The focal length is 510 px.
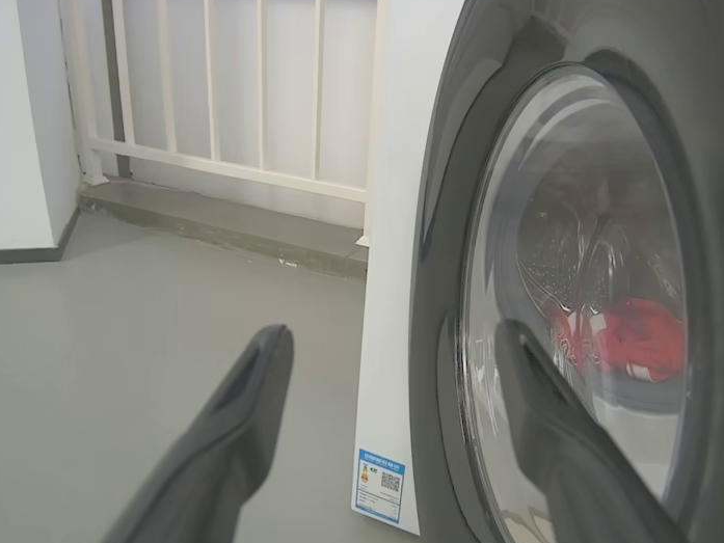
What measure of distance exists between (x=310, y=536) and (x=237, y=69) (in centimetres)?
136.4

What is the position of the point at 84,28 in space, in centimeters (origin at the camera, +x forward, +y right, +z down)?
(172.8, -89.7, -78.9)

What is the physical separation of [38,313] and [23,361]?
221 mm

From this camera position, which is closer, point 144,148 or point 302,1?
point 302,1

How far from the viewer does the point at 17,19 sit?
4.303ft

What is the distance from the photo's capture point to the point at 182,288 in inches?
56.34

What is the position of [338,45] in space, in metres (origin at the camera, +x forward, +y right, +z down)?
(1.447, -0.064, -0.632)

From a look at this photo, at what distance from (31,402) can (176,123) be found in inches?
42.36

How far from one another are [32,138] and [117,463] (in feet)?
3.32

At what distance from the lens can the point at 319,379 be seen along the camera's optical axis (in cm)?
105.9

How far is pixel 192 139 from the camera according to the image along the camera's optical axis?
5.740 feet

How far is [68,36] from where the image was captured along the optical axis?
170.5 cm

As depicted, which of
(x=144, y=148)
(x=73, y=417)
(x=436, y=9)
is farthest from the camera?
(x=144, y=148)

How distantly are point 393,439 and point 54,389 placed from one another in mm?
717

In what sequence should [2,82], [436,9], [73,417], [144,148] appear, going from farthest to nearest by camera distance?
[144,148], [2,82], [73,417], [436,9]

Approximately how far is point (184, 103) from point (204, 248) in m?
0.47

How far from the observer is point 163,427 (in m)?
0.91

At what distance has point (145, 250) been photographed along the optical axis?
5.502ft

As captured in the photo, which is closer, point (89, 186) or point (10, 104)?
point (10, 104)

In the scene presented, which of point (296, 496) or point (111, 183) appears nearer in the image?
point (296, 496)

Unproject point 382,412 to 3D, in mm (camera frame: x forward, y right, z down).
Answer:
(632, 27, 179)

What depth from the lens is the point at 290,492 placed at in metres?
0.78

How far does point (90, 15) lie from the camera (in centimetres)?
172.0
